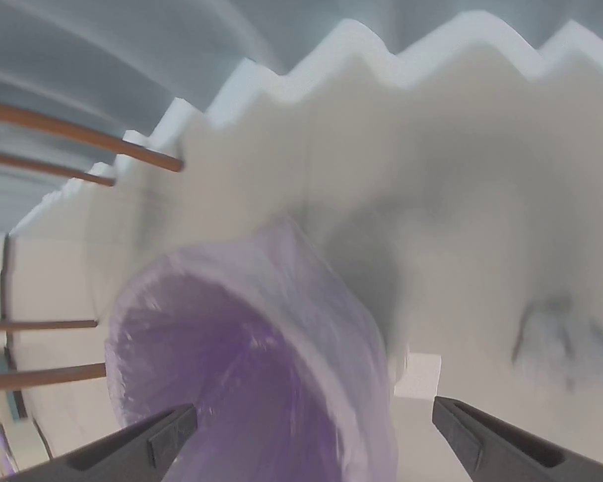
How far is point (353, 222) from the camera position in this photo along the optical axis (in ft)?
1.177

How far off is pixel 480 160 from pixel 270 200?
1.045ft

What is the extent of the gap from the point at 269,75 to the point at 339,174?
286 millimetres

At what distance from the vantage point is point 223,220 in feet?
1.526

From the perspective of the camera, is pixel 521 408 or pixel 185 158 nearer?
pixel 521 408

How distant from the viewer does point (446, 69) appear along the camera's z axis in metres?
0.334

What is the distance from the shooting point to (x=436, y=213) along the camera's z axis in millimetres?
312

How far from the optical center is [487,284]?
0.885 ft

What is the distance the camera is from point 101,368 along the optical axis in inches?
14.08

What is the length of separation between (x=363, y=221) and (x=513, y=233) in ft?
0.658

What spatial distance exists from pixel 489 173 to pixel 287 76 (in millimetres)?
391

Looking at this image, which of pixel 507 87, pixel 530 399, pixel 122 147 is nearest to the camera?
pixel 530 399

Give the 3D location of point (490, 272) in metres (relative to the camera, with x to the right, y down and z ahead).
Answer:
(0.235, 0.032, 0.271)

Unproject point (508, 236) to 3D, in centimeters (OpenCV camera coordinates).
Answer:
(25.9, -1.4, 26.7)

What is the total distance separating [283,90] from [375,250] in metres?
0.347

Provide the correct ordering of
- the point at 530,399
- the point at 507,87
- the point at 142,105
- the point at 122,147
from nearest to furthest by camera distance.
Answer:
1. the point at 530,399
2. the point at 507,87
3. the point at 122,147
4. the point at 142,105

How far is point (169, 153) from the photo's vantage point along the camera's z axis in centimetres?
57.3

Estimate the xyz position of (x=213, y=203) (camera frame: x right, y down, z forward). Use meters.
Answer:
(-0.167, -0.074, 0.482)

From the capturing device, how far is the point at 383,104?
1.210 ft

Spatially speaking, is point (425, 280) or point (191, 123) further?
point (191, 123)

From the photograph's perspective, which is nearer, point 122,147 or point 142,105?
point 122,147

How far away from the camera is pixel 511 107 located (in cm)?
28.4

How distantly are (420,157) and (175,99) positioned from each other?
559 mm
